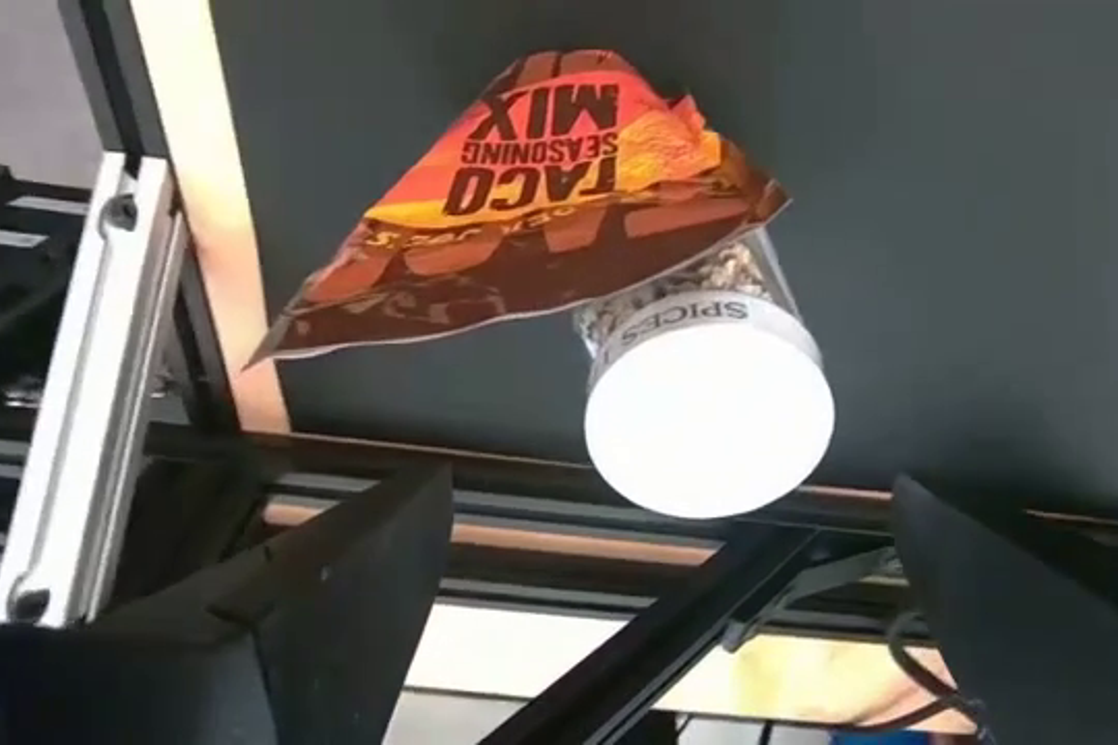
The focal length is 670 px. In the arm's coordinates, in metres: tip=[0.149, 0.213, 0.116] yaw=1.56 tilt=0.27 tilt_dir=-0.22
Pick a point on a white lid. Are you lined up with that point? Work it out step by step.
White lid: at (709, 414)
Where the gripper would land: (677, 410)
Offset right in the image ≈ 0.006 m
Offset up in the image ≈ -0.001 m
Image right, in the arm's axes = (cos(yaw), sin(yaw)) = (cos(1.56), sin(1.56)) = (0.011, 1.000)
Image up, in the arm's axes = (-sin(yaw), cos(yaw)) = (-1.000, 0.011)
Move = offset right × image right + offset up × image up = 0.006 × (0.011, 1.000) + (-0.001) × (-1.000, 0.011) = (0.001, 0.006) m
Target = tip + move = (0.149, 0.213) + (0.001, 0.006) = (0.150, 0.219) m
Distance to move = √(0.001² + 0.006²) = 0.006 m
Lined up (within 0.02 m)? 0.006 < 0.02, so yes
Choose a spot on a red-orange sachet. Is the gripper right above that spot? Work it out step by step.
Red-orange sachet: at (520, 197)
Where the gripper would land: (677, 410)
Offset right in the image ≈ -0.032 m
Offset up in the image ≈ 0.029 m
Image right, in the arm's axes = (cos(yaw), sin(yaw)) = (cos(1.56), sin(1.56)) = (0.011, 1.000)
Image up, in the arm's axes = (-sin(yaw), cos(yaw)) = (-1.000, 0.011)
Move = offset right × image right + offset up × image up = -0.032 × (0.011, 1.000) + 0.029 × (-1.000, 0.011) = (-0.029, -0.032) m
Target = tip + move = (0.149, 0.213) + (-0.029, -0.032) = (0.120, 0.181) m
Distance to move = √((-0.029)² + (-0.032)²) = 0.043 m
Lined up (within 0.02 m)? 0.043 ≥ 0.02, so no
